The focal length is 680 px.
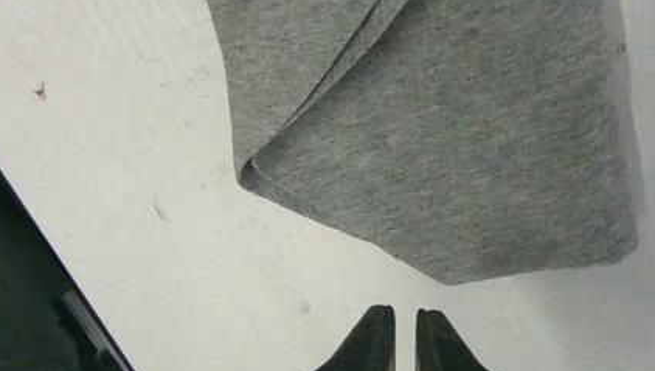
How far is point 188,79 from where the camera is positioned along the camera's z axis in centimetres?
20.0

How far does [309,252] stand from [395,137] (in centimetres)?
5.7

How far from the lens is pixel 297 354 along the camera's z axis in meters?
0.242

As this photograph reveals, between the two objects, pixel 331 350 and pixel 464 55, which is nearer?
pixel 464 55

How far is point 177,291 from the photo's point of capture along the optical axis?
24.7cm

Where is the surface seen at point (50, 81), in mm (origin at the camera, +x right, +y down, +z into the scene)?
(-83, -31, 220)

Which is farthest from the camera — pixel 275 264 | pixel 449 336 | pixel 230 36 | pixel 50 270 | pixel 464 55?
pixel 50 270

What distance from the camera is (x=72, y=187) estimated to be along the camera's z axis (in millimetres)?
240

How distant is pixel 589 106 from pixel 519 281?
0.061 m

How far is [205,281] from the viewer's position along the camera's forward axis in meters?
0.239

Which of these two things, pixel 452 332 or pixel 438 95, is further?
pixel 438 95

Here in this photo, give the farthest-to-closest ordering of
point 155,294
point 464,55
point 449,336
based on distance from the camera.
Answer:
point 155,294, point 464,55, point 449,336

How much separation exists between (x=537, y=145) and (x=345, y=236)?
0.069 metres

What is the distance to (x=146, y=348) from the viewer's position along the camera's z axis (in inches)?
10.64

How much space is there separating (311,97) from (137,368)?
160 mm

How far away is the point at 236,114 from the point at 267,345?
96mm

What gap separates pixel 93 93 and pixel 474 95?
4.66 inches

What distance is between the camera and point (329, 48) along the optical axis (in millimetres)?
167

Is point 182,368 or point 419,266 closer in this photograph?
point 419,266

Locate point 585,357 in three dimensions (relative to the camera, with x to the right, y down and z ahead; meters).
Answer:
(0.079, 0.052, 0.194)

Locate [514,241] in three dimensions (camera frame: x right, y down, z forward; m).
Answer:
(0.051, 0.015, 0.178)

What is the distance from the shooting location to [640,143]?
0.158 meters

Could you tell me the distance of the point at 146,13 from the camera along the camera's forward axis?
194mm
